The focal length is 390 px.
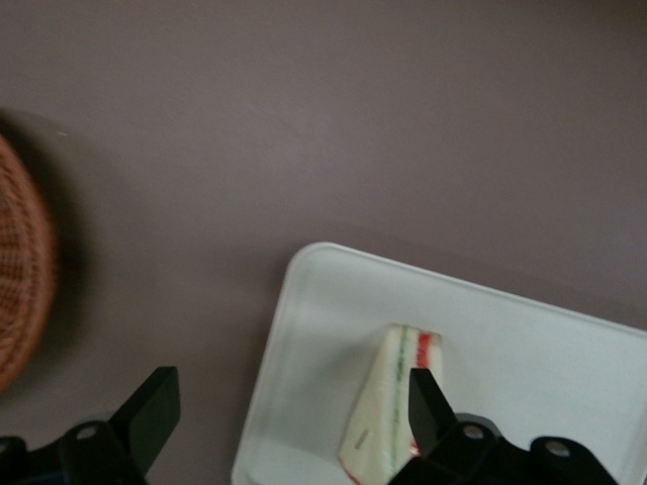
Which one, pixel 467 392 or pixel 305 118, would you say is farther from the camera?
pixel 467 392

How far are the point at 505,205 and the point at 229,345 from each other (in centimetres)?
27.9

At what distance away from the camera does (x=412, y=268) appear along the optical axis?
350 mm

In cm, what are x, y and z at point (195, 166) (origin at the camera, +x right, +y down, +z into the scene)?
(-11.5, -7.2, 34.3)

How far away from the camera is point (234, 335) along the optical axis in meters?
0.360

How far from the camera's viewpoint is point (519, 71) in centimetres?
33.4

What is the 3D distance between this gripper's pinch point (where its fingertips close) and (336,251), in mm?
192

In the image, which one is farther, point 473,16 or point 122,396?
point 122,396

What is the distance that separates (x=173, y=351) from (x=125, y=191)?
0.494 feet

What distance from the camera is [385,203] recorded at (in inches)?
13.67

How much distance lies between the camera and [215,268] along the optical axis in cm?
35.3

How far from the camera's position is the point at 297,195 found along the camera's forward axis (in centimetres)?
34.6

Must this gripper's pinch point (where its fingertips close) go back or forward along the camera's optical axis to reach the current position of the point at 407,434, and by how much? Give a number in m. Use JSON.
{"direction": "forward", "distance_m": 0.131}

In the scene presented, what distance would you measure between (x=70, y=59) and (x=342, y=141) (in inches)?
9.55

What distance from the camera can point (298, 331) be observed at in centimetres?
35.7

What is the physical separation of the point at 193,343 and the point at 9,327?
6.08 inches

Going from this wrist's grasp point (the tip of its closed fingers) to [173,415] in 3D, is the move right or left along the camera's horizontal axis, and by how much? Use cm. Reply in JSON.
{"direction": "left", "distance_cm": 4.3}

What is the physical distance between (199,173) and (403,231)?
0.188m

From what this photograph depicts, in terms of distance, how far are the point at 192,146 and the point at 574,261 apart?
0.356m

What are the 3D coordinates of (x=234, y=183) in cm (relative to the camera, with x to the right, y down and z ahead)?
(-8.1, -5.7, 34.5)

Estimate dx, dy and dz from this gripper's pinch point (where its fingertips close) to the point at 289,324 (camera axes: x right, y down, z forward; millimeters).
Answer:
(-21, 18, 193)

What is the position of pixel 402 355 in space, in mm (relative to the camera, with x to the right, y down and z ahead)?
(67, 94, 342)

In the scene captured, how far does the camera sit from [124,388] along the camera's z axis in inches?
14.36

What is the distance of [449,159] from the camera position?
343 mm
